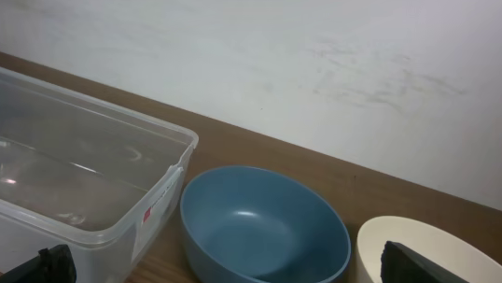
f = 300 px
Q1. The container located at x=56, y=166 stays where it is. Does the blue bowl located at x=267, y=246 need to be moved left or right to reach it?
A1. Left.

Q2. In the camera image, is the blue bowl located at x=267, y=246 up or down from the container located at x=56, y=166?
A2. Down.

